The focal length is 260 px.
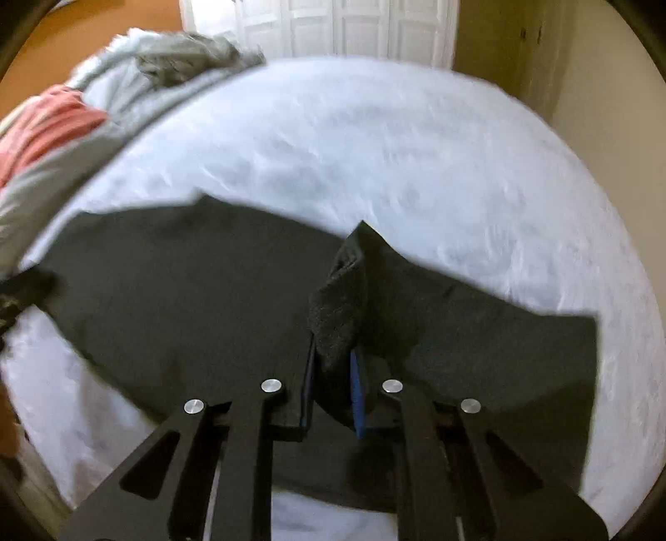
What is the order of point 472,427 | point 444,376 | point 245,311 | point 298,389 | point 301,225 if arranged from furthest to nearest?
1. point 301,225
2. point 245,311
3. point 444,376
4. point 298,389
5. point 472,427

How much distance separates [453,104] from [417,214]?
0.486 metres

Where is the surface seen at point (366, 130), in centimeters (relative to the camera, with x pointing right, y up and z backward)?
(5.4, 22.2, -35.8)

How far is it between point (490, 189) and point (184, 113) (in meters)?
0.751

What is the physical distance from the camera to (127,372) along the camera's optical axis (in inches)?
5.50

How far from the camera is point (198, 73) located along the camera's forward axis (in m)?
0.765

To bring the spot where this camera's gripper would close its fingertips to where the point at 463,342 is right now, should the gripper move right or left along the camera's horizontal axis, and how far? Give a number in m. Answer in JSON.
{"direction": "right", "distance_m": 0.090}

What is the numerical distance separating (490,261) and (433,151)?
202 mm

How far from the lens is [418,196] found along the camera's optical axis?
0.255m

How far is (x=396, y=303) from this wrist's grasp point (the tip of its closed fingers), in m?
0.062

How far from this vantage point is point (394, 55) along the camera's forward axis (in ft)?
4.423

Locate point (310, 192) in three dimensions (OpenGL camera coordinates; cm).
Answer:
(-2.3, 8.2, -26.0)

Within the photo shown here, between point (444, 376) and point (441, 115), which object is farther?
point (441, 115)

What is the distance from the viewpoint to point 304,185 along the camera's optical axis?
26.8 centimetres

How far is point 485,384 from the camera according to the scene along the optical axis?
0.136 meters

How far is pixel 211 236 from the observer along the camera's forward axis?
0.215 metres

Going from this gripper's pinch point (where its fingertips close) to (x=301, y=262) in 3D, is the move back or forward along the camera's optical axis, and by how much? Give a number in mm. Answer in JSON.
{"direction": "forward", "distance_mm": 69}

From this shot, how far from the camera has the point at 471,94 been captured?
60.0cm

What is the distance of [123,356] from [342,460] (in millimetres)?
180

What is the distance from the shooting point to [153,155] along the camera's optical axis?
1.244ft

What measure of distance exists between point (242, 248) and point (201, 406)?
6.30 inches

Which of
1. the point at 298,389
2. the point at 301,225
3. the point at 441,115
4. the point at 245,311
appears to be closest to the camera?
the point at 298,389

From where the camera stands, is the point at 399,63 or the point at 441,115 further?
the point at 399,63

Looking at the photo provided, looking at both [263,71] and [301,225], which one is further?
[263,71]

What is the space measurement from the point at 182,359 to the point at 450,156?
15.36 inches

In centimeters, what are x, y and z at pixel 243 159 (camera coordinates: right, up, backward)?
(-12.3, 15.3, -31.5)

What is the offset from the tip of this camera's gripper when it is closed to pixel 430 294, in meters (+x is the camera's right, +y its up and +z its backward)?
(0.071, 0.019, -0.048)
